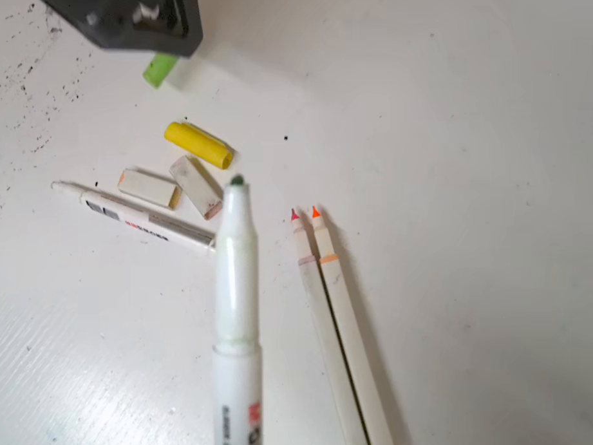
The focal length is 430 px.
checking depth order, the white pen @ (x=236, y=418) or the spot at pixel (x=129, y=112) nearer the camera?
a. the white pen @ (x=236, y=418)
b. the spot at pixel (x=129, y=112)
a
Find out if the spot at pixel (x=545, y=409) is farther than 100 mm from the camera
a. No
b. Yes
b
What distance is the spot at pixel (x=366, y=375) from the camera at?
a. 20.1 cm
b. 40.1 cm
a
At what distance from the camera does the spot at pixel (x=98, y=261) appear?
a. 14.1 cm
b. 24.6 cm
b
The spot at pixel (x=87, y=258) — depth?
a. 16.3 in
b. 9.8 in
b
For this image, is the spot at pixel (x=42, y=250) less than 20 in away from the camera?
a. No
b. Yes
b
